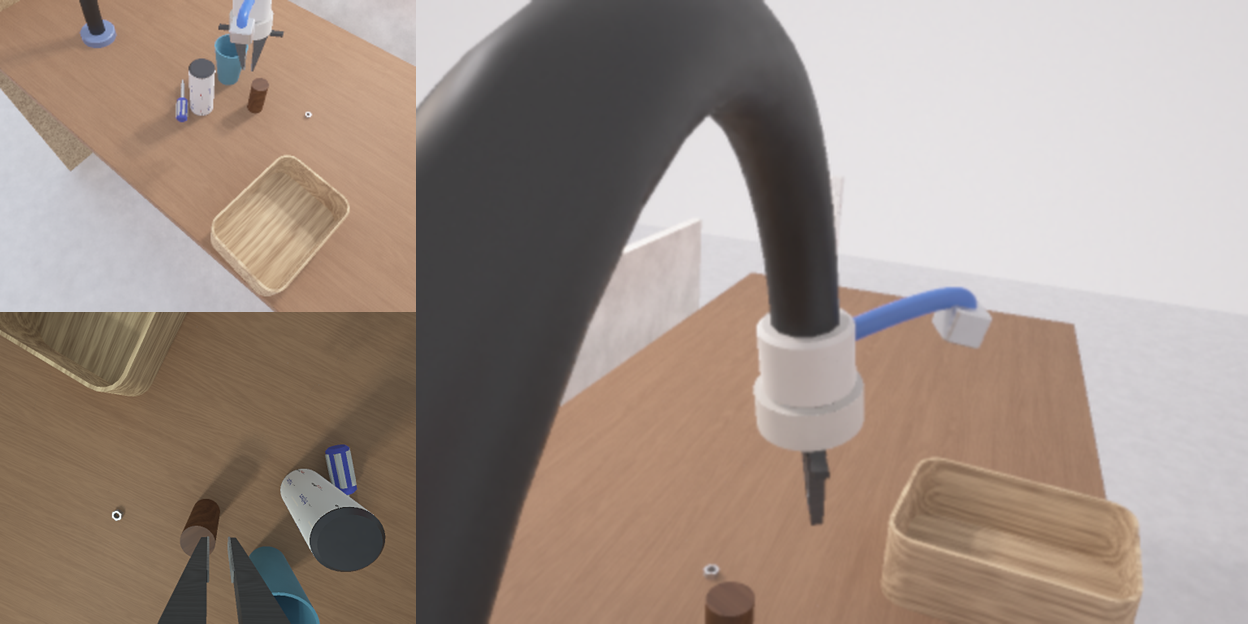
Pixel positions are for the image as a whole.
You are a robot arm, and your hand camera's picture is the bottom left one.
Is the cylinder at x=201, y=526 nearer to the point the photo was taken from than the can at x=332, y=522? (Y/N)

N

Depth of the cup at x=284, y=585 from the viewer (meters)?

0.242 m

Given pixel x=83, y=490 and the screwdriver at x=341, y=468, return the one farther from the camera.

Pixel x=83, y=490

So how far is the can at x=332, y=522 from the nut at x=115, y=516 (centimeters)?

27.6 cm

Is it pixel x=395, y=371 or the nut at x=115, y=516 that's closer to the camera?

Pixel x=395, y=371

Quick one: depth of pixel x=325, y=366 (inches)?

10.8 in

